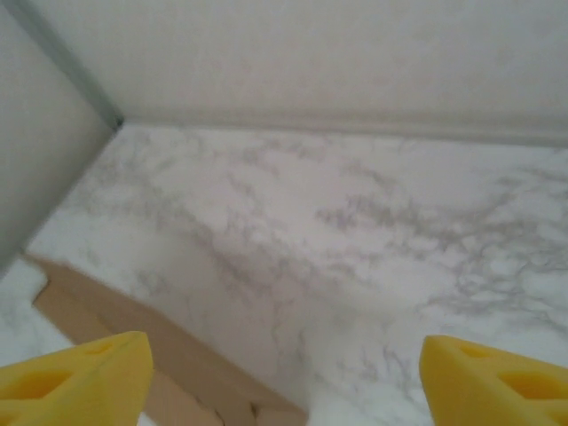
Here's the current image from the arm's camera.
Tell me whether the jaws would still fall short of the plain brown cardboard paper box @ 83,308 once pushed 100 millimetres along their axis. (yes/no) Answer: yes
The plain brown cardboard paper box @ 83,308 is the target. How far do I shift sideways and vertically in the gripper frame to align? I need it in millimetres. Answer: In gripper coordinates, pointing the fingers straight at the plain brown cardboard paper box @ 83,308 calls for a shift of 190 millimetres to the left and 143 millimetres down.
